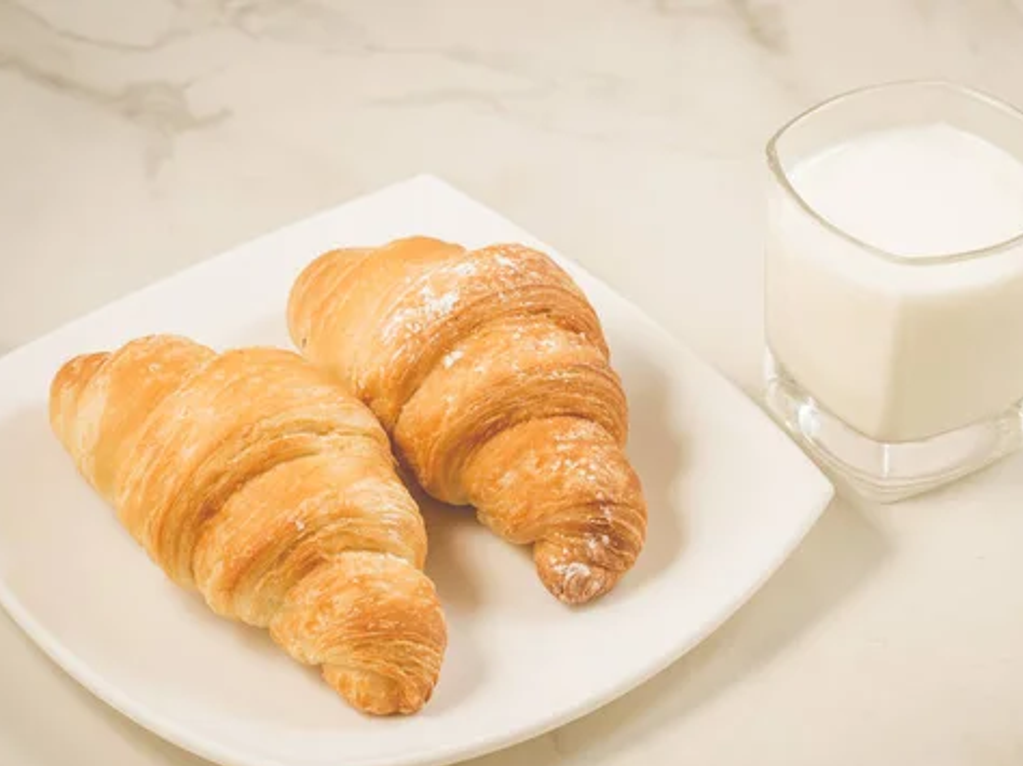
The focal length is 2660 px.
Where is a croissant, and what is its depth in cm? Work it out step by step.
Pixel: (262, 505)
Endpoints: (85, 354), (439, 665)
Size in pixels = sqrt((439 - 85)^2 + (665 - 354)^2) = 471 px
Real size ≈ 11.3 cm
Depth = focal length * real size / size in pixels = 2660 * 11.3 / 471 = 63.8 cm
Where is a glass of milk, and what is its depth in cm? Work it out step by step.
Pixel: (916, 281)
Endpoints: (890, 497), (933, 83)
Size in pixels = sqrt((933 - 890)^2 + (497 - 83)^2) = 416 px
Real size ≈ 10.5 cm
Depth = focal length * real size / size in pixels = 2660 * 10.5 / 416 = 67.1 cm
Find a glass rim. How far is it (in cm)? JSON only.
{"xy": [944, 255], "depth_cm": 64.3}
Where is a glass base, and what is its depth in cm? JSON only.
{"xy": [894, 458], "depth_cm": 69.8}
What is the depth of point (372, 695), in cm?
62.0
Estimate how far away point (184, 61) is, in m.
0.892
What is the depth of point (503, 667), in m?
0.637
